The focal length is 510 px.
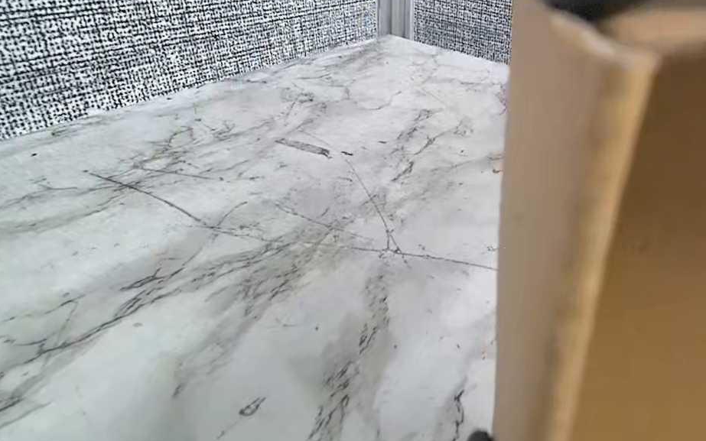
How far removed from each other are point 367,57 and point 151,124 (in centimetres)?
23.1

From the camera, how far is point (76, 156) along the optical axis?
1.207ft

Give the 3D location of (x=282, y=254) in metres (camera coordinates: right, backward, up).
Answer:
(-0.030, -0.270, -0.015)

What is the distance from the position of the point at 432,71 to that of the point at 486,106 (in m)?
0.112

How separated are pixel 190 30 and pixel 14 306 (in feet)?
0.989

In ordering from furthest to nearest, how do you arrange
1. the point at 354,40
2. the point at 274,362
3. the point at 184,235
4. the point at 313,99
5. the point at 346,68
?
the point at 354,40
the point at 346,68
the point at 313,99
the point at 184,235
the point at 274,362

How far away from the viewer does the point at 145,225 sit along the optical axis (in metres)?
0.296

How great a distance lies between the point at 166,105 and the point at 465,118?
22.9 centimetres

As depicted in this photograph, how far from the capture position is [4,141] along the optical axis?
38.4cm

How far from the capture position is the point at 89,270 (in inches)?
10.56

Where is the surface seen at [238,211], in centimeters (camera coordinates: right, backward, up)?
(-5.7, -30.5, 0.6)

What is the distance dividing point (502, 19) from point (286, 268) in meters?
0.454

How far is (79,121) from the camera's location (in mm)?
401

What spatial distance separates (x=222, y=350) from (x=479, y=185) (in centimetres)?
16.9

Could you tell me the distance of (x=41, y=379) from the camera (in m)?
0.219

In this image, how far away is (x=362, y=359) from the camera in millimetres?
212

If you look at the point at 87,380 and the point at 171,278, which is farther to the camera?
the point at 171,278

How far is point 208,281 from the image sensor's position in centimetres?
25.7

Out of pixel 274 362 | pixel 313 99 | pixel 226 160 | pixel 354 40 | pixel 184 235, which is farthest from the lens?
pixel 354 40

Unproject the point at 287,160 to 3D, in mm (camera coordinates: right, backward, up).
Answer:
(-38, -355, 38)

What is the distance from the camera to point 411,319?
0.742 feet

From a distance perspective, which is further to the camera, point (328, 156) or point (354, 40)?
point (354, 40)

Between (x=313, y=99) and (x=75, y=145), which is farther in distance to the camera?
(x=313, y=99)
